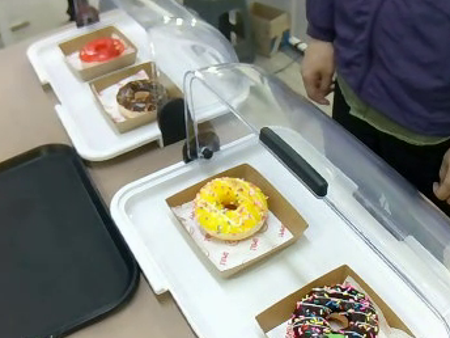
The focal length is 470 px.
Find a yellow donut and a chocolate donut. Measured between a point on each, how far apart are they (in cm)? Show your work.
Yellow donut: at (232, 207), depth: about 60.4 cm
Chocolate donut: at (342, 303), depth: about 48.1 cm
Offset across the image: about 15.0 cm
Depth offset = 60.4 - 48.1 = 12.3 cm
Total distance = sqrt(offset across the image^2 + depth offset^2) = sqrt(15.0^2 + 12.3^2) = 19.4 cm
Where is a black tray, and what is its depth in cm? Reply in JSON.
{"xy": [33, 261], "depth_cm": 59.1}
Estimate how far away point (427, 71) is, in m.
0.63
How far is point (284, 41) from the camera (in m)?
2.71
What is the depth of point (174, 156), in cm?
71.2
